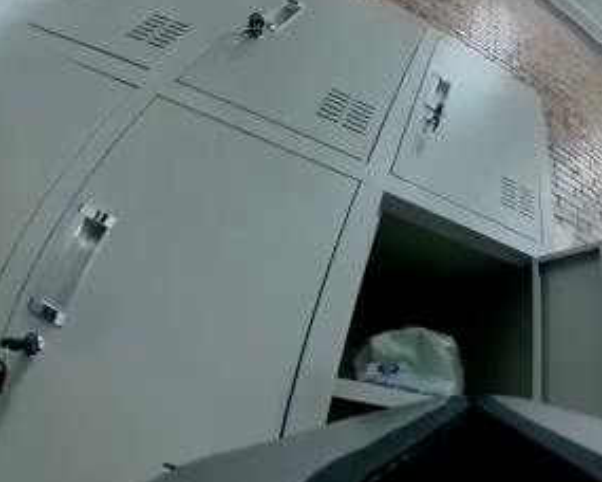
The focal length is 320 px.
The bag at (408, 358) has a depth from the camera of 38.9 cm.
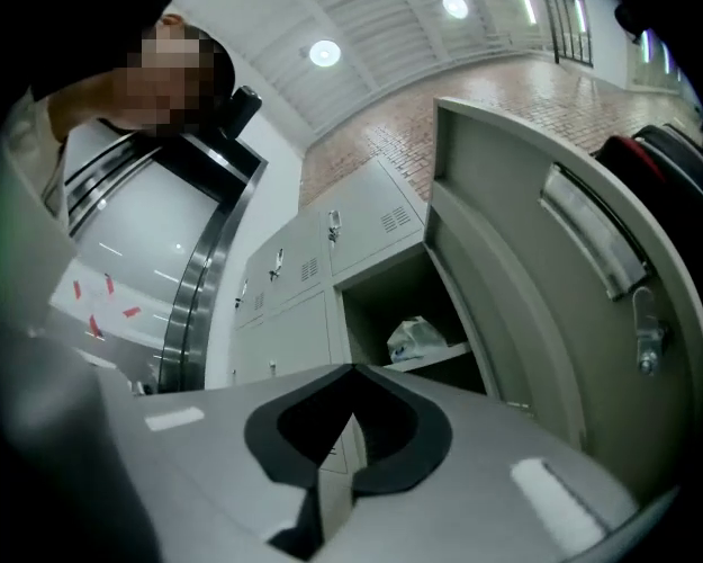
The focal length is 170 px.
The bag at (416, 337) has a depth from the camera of 32.7 cm.
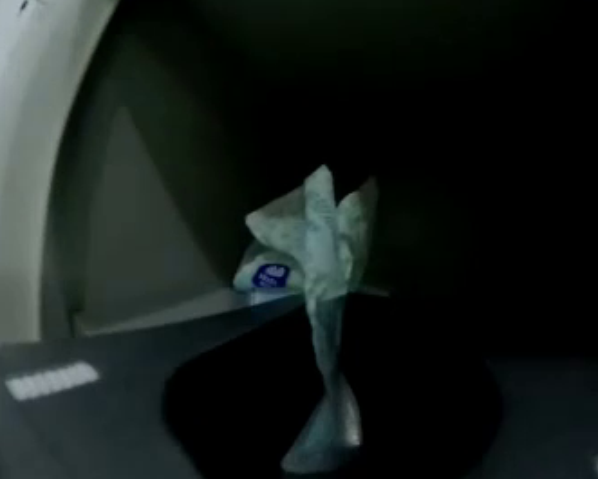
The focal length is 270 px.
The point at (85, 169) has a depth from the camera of 12.1 cm.
